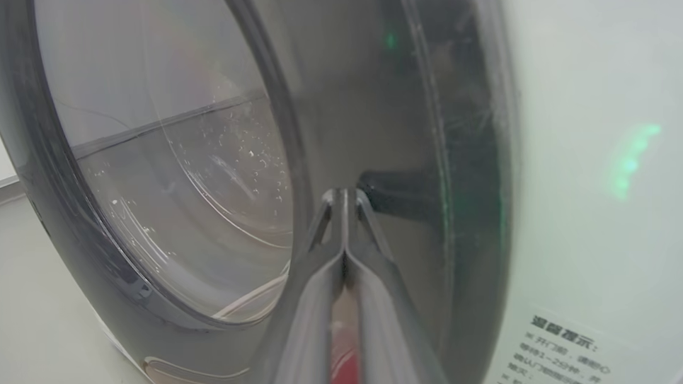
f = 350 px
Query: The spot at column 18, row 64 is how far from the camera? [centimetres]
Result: Around 27.1 cm.
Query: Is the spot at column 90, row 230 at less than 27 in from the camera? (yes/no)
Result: yes
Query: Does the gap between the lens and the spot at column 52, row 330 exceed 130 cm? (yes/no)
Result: no
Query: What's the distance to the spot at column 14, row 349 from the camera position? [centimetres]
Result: Estimated at 53.4 cm.
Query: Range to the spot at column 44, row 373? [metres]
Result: 0.509 m from the camera.
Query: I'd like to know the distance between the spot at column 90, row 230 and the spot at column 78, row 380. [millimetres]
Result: I get 367 mm.
